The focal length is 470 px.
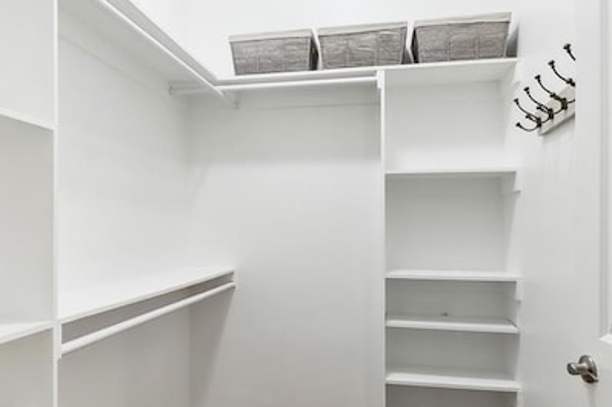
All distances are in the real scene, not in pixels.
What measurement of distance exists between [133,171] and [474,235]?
5.59 feet

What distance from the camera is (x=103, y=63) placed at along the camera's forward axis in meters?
1.91

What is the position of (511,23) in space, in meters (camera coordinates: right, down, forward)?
(0.97, -0.85, 2.34)

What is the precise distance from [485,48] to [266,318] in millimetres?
1729

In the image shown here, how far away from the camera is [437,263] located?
2474 mm

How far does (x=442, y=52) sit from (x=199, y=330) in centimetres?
192

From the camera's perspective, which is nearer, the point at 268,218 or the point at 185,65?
the point at 185,65

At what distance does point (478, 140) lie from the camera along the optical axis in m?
2.48

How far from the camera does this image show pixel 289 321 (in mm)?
2562

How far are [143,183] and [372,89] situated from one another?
49.9 inches

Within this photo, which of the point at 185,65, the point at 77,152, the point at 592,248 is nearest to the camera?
the point at 592,248

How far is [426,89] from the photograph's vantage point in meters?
2.54

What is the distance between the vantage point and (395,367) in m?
2.41

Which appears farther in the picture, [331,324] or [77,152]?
[331,324]

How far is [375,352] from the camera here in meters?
2.47

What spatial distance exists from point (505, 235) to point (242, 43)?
1.64 metres

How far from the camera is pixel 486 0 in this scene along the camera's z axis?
252cm

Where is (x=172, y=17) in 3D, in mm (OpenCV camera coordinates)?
(-719, -996, 2623)

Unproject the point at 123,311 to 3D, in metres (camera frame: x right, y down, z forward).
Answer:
(-0.78, 0.46, 1.98)

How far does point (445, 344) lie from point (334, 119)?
1333mm

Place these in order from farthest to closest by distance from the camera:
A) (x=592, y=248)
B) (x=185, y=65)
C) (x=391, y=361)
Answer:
(x=391, y=361) → (x=185, y=65) → (x=592, y=248)

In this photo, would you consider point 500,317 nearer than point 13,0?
No

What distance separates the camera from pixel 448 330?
2.45m
